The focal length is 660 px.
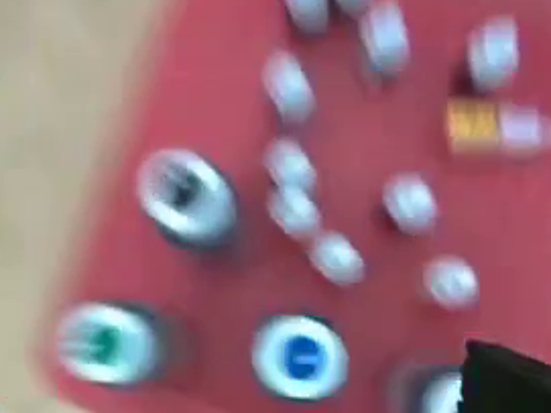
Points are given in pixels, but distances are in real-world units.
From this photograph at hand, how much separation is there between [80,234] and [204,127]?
8.1 cm

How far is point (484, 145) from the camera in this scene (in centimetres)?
32.1

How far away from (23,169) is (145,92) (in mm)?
73

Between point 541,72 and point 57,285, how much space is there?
0.247 m

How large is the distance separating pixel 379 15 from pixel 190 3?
3.58 inches

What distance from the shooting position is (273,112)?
1.059 ft

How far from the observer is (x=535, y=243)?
12.50 inches

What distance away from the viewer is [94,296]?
31.0cm

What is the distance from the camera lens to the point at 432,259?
12.38 inches

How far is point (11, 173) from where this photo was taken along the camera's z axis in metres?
0.318

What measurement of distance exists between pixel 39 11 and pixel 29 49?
0.83 inches

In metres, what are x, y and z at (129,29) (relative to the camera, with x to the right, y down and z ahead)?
(-0.074, -0.089, 0.330)

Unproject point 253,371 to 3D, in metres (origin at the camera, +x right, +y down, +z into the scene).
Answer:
(-0.011, 0.077, 0.307)

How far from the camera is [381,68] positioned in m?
0.324

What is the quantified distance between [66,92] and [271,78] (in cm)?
10.3

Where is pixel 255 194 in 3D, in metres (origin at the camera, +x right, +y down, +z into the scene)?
(-0.011, -0.006, 0.316)

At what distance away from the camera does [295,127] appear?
1.059 feet

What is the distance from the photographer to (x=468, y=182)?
32.1 cm
